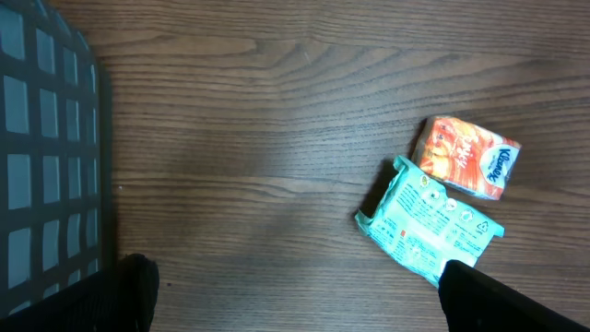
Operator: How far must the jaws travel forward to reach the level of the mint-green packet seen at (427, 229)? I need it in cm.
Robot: Around 13.2 centimeters to go.
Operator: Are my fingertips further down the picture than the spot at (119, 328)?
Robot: No.
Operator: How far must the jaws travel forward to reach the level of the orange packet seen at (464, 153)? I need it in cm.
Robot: Around 15.9 centimeters to go.
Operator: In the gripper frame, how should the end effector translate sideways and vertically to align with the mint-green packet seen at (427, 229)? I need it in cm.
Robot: Move 11.1 centimeters to the right and 8.4 centimeters down.
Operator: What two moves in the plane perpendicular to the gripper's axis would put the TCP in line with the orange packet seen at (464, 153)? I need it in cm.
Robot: To line the gripper up with the orange packet seen at (464, 153) in its own frame, it should move 14.1 centimeters to the right and 2.7 centimeters down.
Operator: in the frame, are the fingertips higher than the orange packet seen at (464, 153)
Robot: No.
